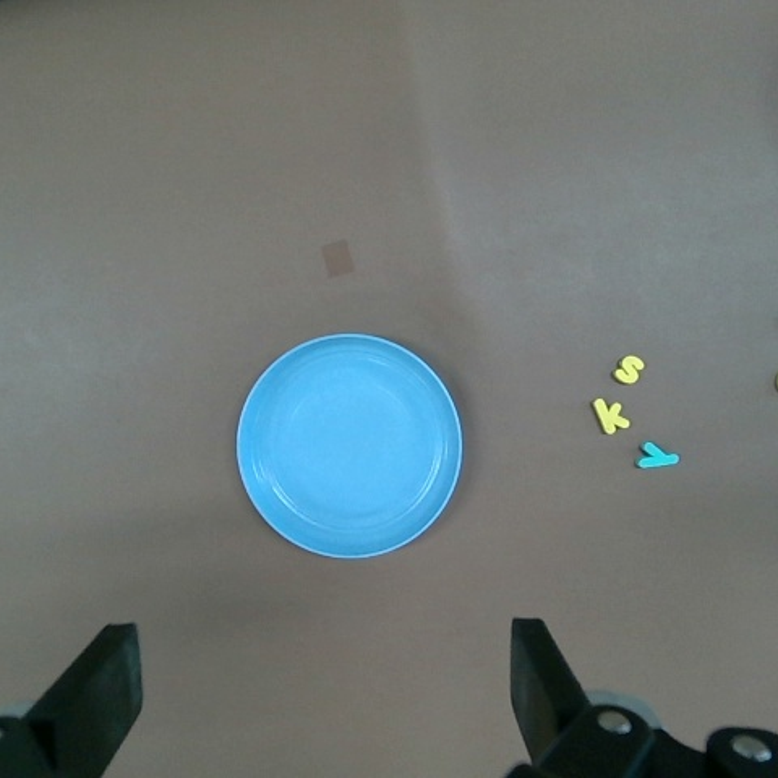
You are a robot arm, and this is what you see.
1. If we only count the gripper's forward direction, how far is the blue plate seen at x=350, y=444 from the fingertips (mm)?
The fingertips would draw even with the blue plate seen at x=350, y=444 after a forward move of 403 millimetres.
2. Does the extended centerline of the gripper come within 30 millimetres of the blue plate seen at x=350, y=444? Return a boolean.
true
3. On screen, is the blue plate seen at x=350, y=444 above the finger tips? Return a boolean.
True.
